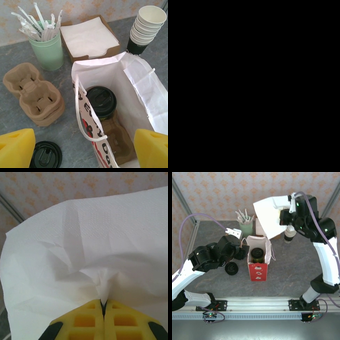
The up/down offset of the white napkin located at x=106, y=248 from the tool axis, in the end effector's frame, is 29 millimeters up.
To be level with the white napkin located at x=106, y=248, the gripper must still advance 33 millimeters.
